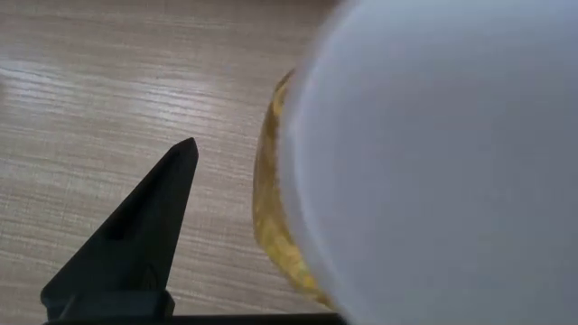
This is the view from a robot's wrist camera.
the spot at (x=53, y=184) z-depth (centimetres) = 19
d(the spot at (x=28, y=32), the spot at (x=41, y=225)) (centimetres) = 14
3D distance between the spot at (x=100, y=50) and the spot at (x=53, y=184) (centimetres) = 10
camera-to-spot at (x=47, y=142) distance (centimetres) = 20
